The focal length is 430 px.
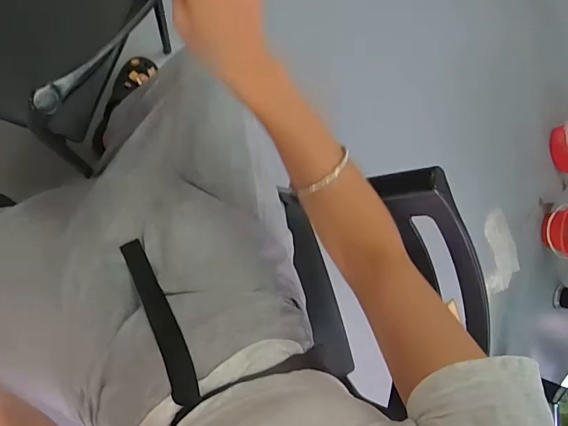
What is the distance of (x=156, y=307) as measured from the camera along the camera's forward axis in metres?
0.530

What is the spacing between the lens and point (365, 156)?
1.746m

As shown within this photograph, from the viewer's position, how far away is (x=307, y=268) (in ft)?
2.302

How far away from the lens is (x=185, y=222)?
562 millimetres

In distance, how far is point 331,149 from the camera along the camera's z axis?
366 millimetres

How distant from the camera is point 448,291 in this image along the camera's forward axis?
1.630ft

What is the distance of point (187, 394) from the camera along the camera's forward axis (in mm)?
436

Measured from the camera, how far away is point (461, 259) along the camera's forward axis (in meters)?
0.466
